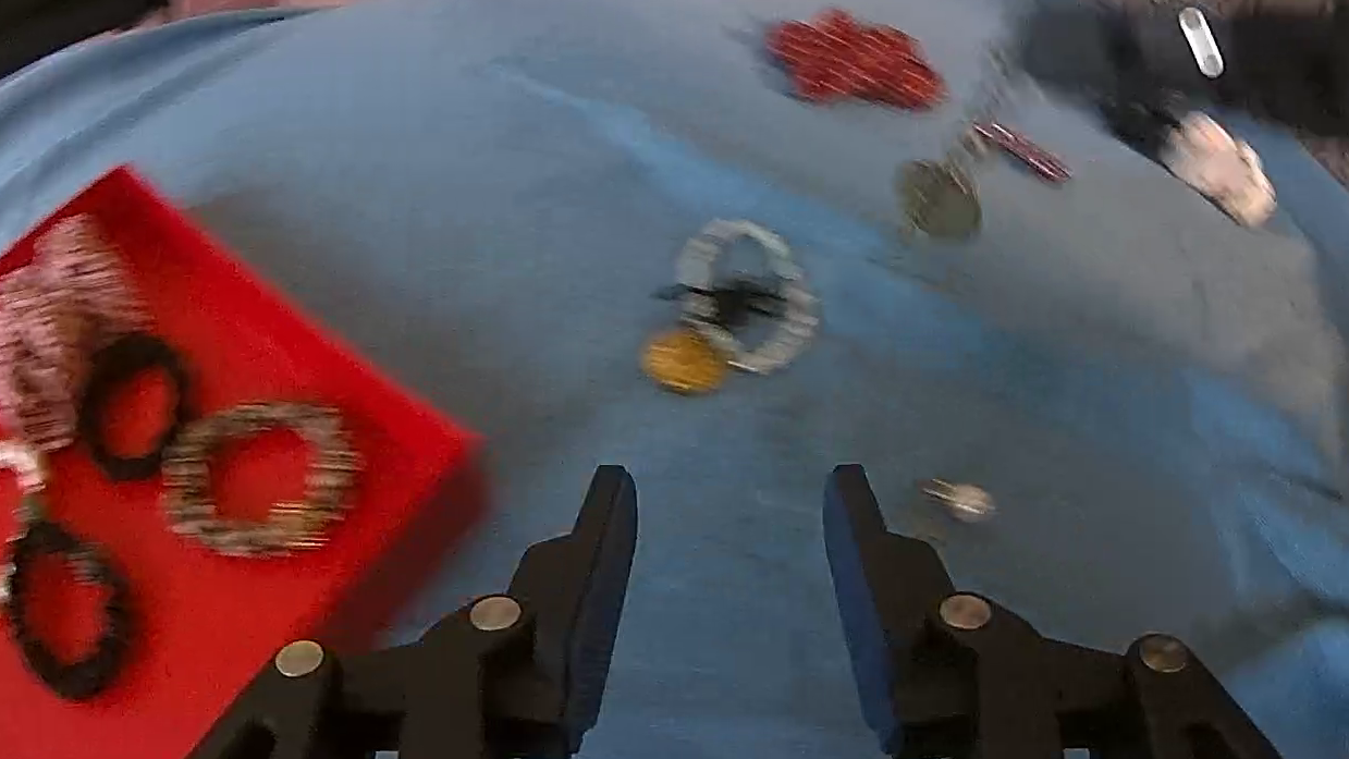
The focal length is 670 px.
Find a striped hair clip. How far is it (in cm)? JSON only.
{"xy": [1025, 151], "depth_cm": 34.5}
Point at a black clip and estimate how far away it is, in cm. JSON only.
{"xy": [748, 293], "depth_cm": 24.0}
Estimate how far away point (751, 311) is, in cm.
23.9
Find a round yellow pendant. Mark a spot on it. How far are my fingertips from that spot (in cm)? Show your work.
Where the fingertips would meet: at (732, 486), depth ~ 13.1 cm
Round yellow pendant: at (684, 360), depth ~ 21.6 cm
Forward = object depth - fingertip depth = 21.6 - 13.1 = 8.5 cm
Right of the fingertips ~ -1.6 cm
Down from the fingertips ~ -1.9 cm
Distance = sqrt(forward**2 + right**2 + down**2) = sqrt(8.5**2 + (-1.6)**2 + (-1.9)**2) = 8.9 cm
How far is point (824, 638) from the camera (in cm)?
15.8
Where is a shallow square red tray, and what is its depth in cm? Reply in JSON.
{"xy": [224, 280], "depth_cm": 18.3}
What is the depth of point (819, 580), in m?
0.170
